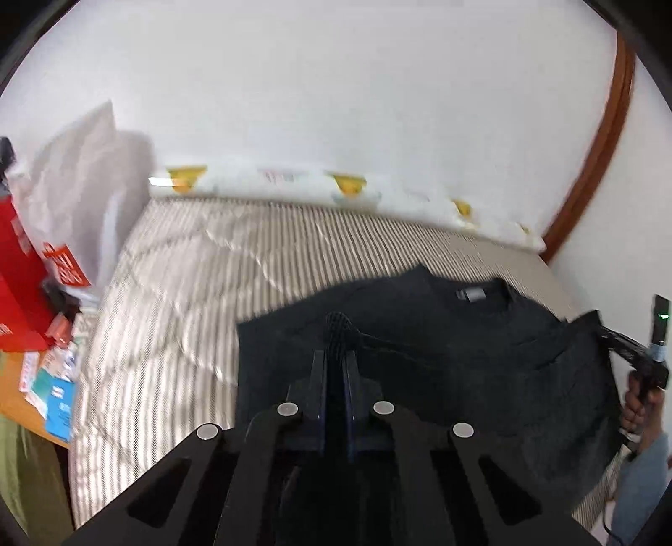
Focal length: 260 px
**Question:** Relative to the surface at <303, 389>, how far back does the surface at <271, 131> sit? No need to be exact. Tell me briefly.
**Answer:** Roughly 23 centimeters.

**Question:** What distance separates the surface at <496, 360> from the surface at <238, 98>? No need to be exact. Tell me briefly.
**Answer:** roughly 46 centimeters

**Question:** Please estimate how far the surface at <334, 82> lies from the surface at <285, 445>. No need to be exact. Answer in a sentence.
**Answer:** My estimate is 40 centimeters.

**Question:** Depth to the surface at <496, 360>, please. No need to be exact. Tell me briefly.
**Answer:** About 23 centimeters from the camera.

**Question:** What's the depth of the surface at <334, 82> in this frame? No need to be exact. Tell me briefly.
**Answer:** Maybe 28 centimeters.

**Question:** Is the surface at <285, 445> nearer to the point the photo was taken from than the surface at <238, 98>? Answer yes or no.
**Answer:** yes

